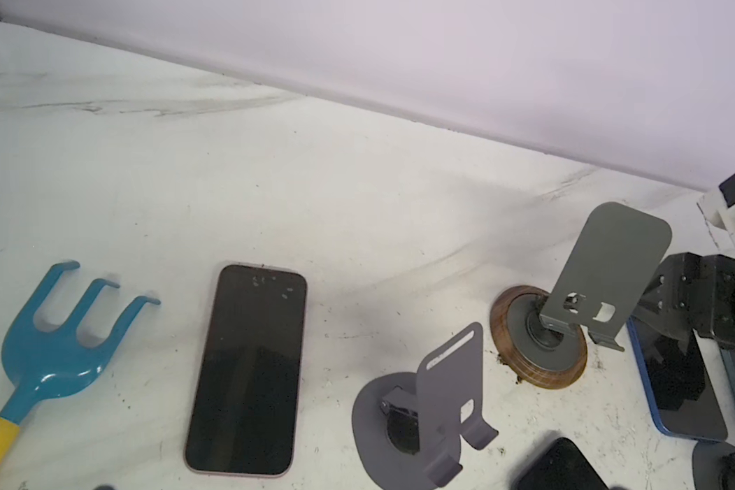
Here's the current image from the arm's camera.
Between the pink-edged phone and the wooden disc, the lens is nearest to the pink-edged phone.
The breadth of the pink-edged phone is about 7.1 centimetres.
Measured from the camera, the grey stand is 35.6 centimetres away.
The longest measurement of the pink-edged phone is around 14.5 centimetres.
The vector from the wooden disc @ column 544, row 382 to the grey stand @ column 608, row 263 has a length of 11.2 centimetres.
